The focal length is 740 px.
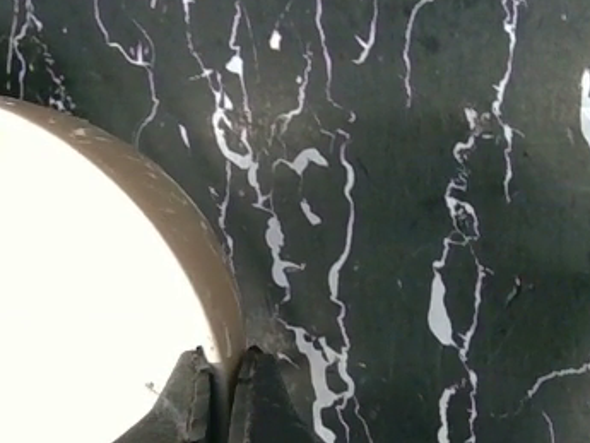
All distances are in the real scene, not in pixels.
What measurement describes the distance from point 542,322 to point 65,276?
0.527 ft

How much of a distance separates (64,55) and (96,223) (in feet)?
0.702

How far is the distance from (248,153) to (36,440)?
0.159 m

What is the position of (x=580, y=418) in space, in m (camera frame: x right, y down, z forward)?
(0.097, 0.067, 0.250)

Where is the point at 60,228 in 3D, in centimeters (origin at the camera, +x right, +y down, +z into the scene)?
(-5.5, 0.2, 17.2)

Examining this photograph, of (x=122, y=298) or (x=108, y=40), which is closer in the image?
(x=122, y=298)

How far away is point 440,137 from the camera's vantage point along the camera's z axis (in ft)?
0.869

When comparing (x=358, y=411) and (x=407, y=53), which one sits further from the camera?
(x=358, y=411)

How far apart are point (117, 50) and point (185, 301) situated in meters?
0.239

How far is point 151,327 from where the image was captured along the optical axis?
0.557 ft

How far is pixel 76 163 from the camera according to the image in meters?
0.124

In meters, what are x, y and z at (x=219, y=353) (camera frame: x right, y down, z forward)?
(-0.013, 0.023, 0.126)

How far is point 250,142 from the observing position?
0.306 metres

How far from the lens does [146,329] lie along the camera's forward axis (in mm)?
171

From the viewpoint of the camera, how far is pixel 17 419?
0.181m

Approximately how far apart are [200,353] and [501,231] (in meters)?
0.155

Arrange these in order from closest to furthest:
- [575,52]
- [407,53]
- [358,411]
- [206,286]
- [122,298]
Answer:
1. [206,286]
2. [122,298]
3. [575,52]
4. [407,53]
5. [358,411]

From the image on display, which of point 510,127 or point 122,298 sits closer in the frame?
point 122,298

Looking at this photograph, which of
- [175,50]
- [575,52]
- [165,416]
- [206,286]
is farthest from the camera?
[175,50]

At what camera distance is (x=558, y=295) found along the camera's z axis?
0.818ft

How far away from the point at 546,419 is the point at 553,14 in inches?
5.31

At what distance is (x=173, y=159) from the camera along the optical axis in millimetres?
329

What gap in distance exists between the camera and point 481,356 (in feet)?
0.873
